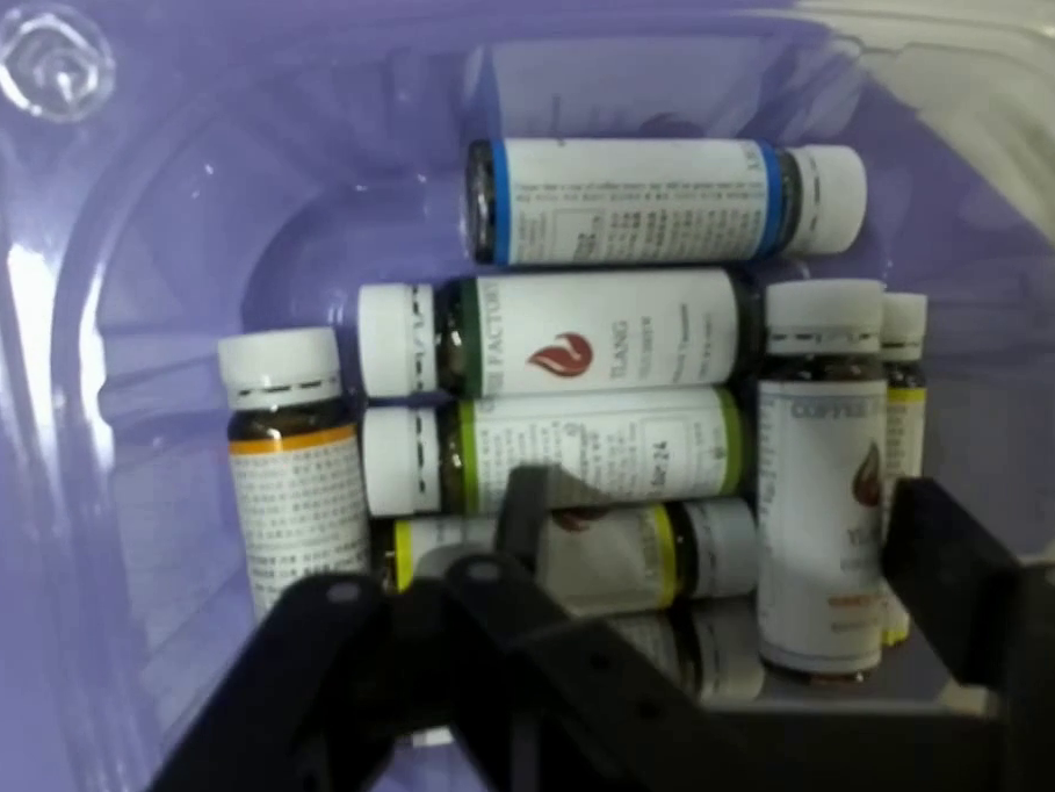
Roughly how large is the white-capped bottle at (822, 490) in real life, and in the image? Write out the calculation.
Actual size ≈ 7.9 cm
Opposite edges: (822, 280), (822, 676)
Apparent size = 676 − 280 = 396 px
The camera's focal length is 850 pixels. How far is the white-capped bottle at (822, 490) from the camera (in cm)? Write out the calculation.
Distance from the camera = focal length × actual size / apparent size = 850 × 7.9 / 396 = 17.0 cm
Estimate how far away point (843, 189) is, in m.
0.172
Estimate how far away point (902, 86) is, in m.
0.194
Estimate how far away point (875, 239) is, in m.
0.199
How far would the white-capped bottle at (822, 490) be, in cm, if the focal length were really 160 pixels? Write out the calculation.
Distance from the camera = focal length × actual size / apparent size = 160 × 7.9 / 396 = 3.2 cm
